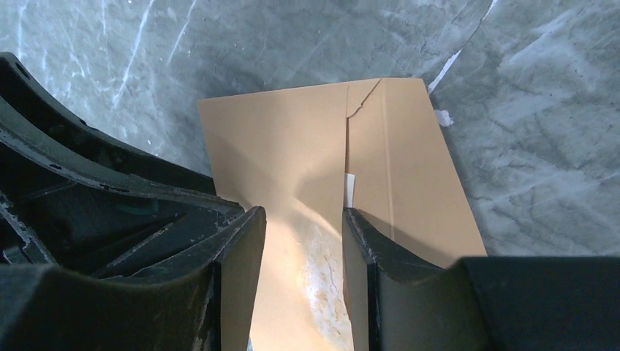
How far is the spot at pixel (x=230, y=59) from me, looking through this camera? about 16 cm
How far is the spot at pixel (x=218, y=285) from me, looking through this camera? about 8 cm
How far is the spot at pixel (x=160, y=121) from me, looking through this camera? about 22 cm
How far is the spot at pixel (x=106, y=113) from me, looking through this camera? about 26 cm
